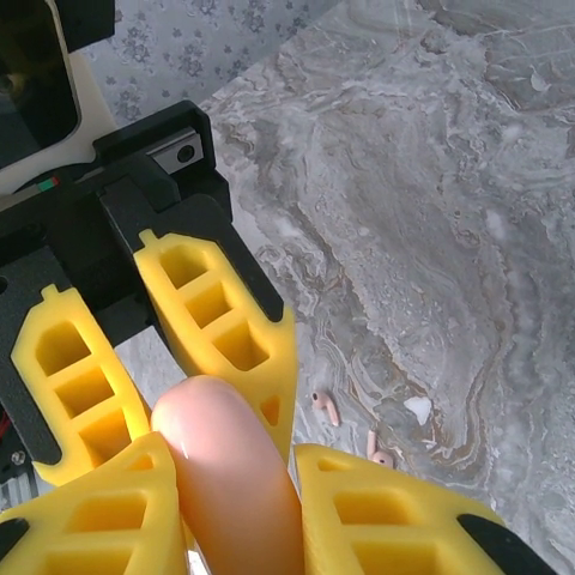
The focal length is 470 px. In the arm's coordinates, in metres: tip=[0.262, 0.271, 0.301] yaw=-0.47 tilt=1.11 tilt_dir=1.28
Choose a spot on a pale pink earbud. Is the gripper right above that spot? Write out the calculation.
Pale pink earbud: at (321, 400)
Spot straight below the gripper: (242, 464)
Offset right in the image ≈ -0.031 m (measured in the arm's xy plane; from this camera angle, the point appears right of the landing spot)
Offset up in the image ≈ 0.120 m
Image right, in the arm's axes = (cos(yaw), sin(yaw)) = (cos(-0.47), sin(-0.47)) = (0.892, -0.453)
Image up, in the arm's axes = (-sin(yaw), cos(yaw)) = (0.453, 0.892)
Move = offset right × image right + offset up × image up = -0.031 × (0.892, -0.453) + 0.120 × (0.453, 0.892) = (0.027, 0.121) m
New position = tip + move = (0.262, 0.271) + (0.027, 0.121) = (0.289, 0.392) m
Length of the move = √(0.027² + 0.121²) = 0.124 m
Lined up (within 0.02 m)? 0.124 ≥ 0.02, so no
